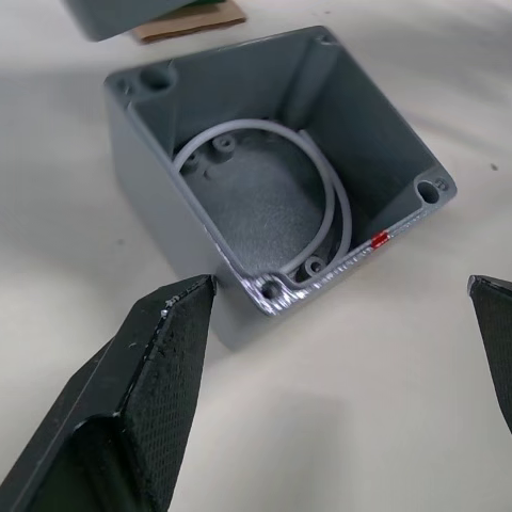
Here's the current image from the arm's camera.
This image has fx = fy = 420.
Question: 5 cm wide hole, the small grey square plastic box at pixel (233, 216) pass or not
Answer: No

Question: What is the depth value of the small grey square plastic box at pixel (233, 216)? Use cm. Roughly is fine.
Answer: 14 cm

